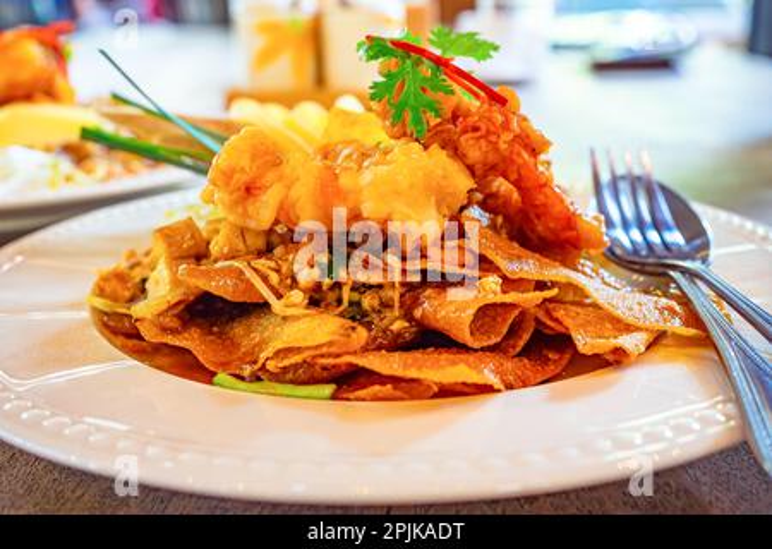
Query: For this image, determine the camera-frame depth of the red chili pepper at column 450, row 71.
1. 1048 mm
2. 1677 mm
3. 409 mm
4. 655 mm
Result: 3
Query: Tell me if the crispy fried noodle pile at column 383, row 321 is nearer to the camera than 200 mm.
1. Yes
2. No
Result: 2
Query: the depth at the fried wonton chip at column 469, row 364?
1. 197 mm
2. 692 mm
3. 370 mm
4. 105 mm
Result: 3
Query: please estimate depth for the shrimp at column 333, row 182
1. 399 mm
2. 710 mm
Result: 1
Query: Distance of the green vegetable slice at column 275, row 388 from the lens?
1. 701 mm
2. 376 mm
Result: 2
